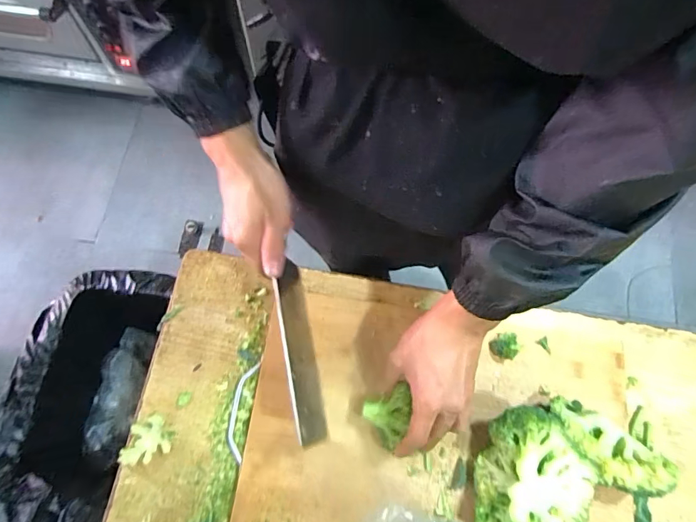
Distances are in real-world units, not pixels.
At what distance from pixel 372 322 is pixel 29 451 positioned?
62.4 centimetres

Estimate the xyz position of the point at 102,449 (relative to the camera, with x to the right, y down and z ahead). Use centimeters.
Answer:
(-46.1, 35.4, 81.8)

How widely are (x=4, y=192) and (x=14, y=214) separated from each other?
0.336ft

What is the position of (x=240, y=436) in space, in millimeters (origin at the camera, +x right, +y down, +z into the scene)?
(-123, 201, 504)

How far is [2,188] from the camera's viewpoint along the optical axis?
1.426 metres

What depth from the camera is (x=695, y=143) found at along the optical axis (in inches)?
9.85

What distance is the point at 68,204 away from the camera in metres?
1.411

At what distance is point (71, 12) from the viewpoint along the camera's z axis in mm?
1092

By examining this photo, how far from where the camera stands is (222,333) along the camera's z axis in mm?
555

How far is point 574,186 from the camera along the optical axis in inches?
12.22

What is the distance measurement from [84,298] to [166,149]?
2.521ft

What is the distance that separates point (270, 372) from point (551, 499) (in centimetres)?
31.8

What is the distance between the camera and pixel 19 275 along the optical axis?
4.332 feet

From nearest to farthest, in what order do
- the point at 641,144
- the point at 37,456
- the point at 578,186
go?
the point at 641,144, the point at 578,186, the point at 37,456

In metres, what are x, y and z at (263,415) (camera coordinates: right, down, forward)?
(-0.097, 0.177, 0.505)

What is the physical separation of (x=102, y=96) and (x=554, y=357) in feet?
5.413

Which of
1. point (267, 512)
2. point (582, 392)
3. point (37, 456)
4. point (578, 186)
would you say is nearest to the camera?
point (578, 186)

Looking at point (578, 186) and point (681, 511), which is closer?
point (578, 186)

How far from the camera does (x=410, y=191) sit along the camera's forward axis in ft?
1.281

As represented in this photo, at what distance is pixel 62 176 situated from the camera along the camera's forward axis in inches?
56.89

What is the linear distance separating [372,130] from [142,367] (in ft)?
2.445

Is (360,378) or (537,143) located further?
(360,378)

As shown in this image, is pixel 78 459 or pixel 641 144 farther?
pixel 78 459
